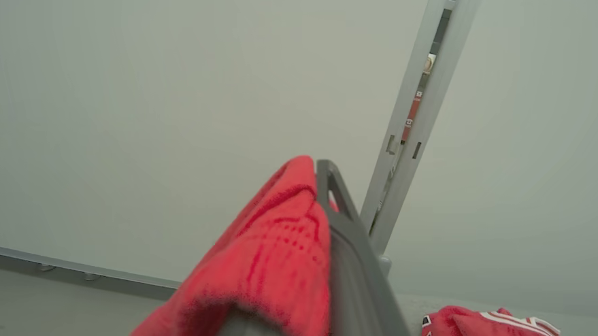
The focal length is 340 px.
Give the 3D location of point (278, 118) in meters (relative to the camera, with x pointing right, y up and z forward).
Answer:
(-0.038, 0.094, 0.626)

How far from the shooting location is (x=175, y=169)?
2.157 feet

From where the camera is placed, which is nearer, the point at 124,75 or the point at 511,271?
the point at 124,75

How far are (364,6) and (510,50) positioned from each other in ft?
0.90

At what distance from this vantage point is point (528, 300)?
0.76 metres

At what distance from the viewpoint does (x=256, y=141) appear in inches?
25.20

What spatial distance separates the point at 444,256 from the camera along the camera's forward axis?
2.375ft

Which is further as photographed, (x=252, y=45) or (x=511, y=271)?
(x=511, y=271)

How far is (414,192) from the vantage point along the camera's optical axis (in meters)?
0.67

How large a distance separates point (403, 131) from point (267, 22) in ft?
1.05

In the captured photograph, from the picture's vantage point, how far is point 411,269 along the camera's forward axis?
28.96 inches

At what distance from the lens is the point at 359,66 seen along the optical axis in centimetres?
59.5

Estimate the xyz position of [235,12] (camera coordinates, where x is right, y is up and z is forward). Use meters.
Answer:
(-0.109, 0.266, 0.564)

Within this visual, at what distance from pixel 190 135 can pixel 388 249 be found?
47.3 cm

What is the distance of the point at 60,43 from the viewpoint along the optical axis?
57.8cm

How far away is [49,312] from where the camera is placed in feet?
2.28

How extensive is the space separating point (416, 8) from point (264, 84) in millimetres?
294

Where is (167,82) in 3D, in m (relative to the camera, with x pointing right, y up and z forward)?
(-0.238, 0.156, 0.603)

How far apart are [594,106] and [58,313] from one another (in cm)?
116.4

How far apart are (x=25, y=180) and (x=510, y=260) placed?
1044 millimetres
